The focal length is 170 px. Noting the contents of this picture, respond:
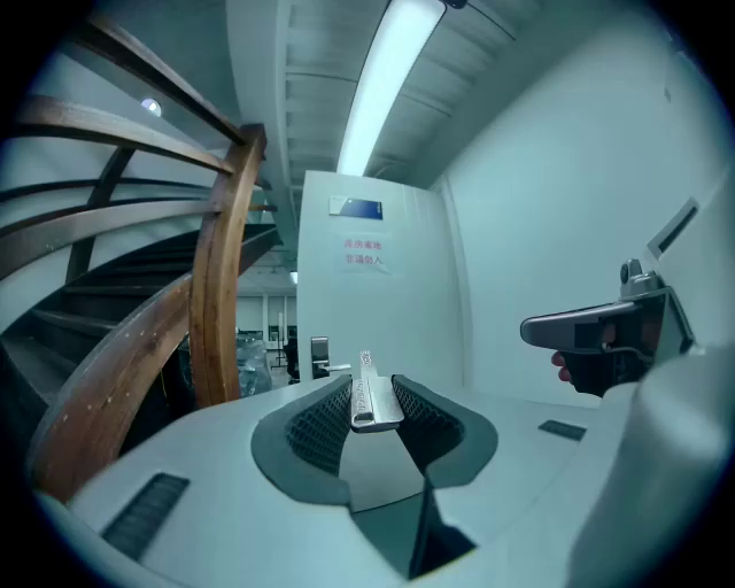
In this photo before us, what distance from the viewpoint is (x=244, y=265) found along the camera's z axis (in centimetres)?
105.3

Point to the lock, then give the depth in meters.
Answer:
[320,360], 0.686 meters

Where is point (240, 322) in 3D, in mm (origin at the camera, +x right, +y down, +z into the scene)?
(-2972, 688, 3434)

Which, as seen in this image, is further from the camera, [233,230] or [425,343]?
[425,343]

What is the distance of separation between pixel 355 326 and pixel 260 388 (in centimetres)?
98.6

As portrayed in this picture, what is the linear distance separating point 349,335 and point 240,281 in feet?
11.920

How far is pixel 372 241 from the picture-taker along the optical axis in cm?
83.8

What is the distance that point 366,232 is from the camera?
836 mm

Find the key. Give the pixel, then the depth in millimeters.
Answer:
[368,393], 94 millimeters

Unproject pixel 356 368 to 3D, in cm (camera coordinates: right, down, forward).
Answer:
(-5.8, 33.6, 73.0)

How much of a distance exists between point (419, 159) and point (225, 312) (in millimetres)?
1741

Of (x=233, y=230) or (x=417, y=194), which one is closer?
(x=233, y=230)

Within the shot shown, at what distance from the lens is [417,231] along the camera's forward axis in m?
0.927

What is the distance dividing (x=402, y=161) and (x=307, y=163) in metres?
0.844

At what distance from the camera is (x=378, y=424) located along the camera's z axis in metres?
0.073

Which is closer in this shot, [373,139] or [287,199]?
[373,139]

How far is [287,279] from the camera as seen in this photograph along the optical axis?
11.142ft

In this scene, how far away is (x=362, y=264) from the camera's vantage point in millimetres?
805

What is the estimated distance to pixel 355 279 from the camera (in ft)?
2.579
